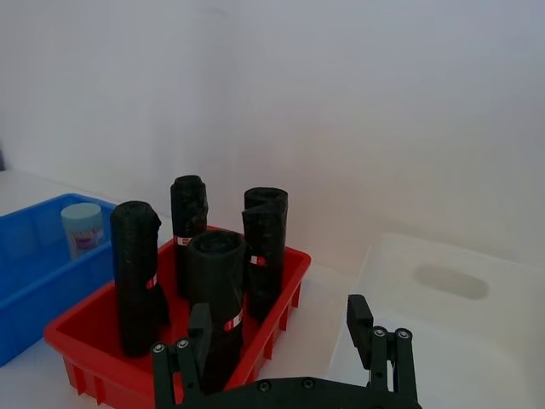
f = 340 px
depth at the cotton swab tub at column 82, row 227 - 45 cm
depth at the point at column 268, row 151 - 50 cm
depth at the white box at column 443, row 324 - 40 cm
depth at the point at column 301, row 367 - 35 cm
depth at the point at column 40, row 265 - 47 cm
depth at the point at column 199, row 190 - 38 cm
